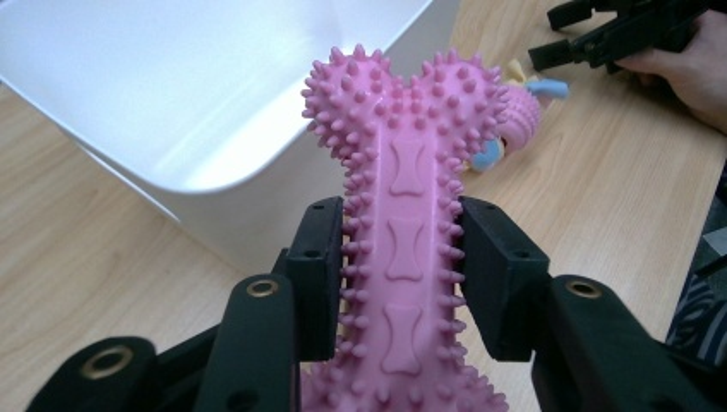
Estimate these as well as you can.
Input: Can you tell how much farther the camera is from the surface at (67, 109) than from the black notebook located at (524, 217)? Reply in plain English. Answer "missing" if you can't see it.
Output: missing
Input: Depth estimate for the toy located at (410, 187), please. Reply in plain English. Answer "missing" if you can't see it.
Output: Estimated at 0.083 metres.
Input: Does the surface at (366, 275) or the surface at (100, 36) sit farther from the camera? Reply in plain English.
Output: The more distant is the surface at (100, 36).
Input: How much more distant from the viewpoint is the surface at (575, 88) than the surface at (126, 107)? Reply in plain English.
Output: 0.105 metres farther.
